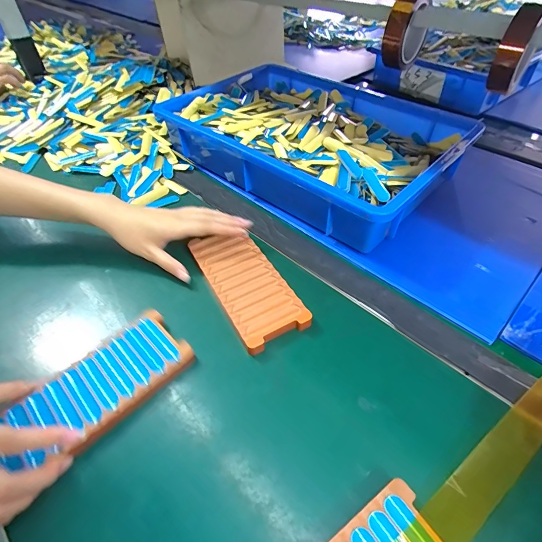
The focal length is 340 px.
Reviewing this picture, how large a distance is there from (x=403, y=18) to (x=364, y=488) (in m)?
0.605

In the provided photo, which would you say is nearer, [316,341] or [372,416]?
[372,416]

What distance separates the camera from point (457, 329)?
0.357 metres

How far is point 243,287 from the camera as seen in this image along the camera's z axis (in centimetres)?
38.3

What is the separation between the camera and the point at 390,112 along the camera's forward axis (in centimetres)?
57.4

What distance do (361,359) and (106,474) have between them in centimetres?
23.9

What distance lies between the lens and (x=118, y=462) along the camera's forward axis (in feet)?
0.925

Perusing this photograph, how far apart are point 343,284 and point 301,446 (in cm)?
18.0

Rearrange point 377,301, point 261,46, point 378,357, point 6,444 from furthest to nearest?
point 261,46
point 377,301
point 378,357
point 6,444

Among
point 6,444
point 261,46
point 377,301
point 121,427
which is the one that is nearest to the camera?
point 6,444

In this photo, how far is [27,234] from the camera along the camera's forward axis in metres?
0.495

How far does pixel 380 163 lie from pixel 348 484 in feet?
1.246

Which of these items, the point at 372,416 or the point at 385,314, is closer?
the point at 372,416

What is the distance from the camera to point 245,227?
1.386 feet

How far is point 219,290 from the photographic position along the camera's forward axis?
1.250ft

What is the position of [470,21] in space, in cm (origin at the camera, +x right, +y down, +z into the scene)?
(61.3, -76.7, 105.6)

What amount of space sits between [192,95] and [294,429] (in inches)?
21.79

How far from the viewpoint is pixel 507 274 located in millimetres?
404

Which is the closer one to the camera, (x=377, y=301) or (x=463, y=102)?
(x=377, y=301)

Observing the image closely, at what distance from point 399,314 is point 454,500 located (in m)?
0.168

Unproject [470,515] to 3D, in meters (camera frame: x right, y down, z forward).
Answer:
(0.139, 0.170, 0.240)

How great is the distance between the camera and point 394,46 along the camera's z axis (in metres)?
0.535

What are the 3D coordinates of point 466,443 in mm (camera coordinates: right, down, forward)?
(154, 137, 272)
